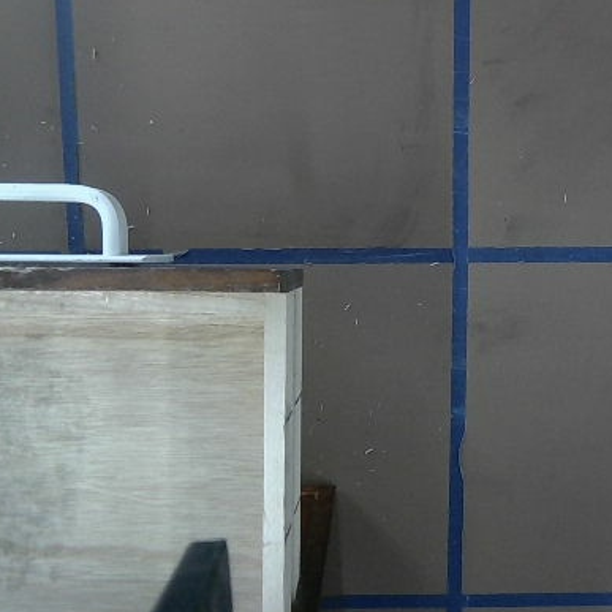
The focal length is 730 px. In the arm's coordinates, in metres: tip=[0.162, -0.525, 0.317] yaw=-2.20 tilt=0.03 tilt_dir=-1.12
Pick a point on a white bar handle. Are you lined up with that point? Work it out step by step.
White bar handle: at (100, 200)
Going straight down, the gripper lands at: (410, 339)
Offset right in the image ≈ -0.137 m
Offset up in the image ≈ 0.086 m
Image right, in the arm's axes = (cos(yaw), sin(yaw)) = (cos(-2.20), sin(-2.20)) = (-0.589, -0.808)
Image up, in the arm's axes = (-sin(yaw), cos(yaw)) = (0.808, -0.589)
Move = offset right * image right + offset up * image up = -0.137 * (-0.589, -0.808) + 0.086 * (0.808, -0.589) = (0.150, 0.060) m
Target = tip + move = (0.162, -0.525) + (0.150, 0.060) = (0.312, -0.465) m
Length of the move = sqrt(0.150^2 + 0.060^2) = 0.162 m
Lined up (within 0.02 m)? 0.162 >= 0.02, so no
